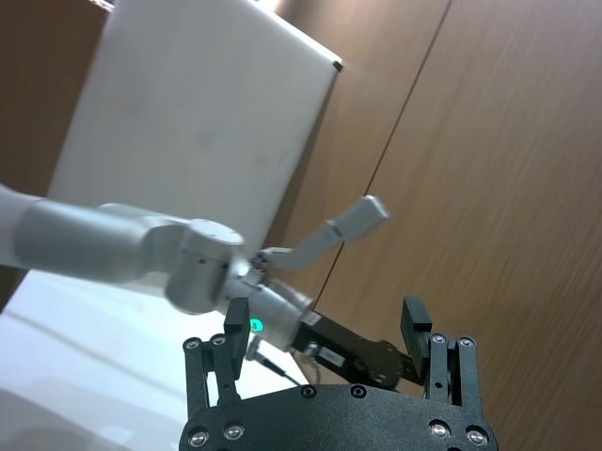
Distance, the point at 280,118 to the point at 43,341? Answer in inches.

27.9 inches

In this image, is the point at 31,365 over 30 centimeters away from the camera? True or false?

true

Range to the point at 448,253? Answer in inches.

20.6 inches

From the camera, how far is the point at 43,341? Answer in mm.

520 millimeters

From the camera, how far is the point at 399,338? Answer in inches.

21.8 inches

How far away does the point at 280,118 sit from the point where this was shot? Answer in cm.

97.5 centimeters

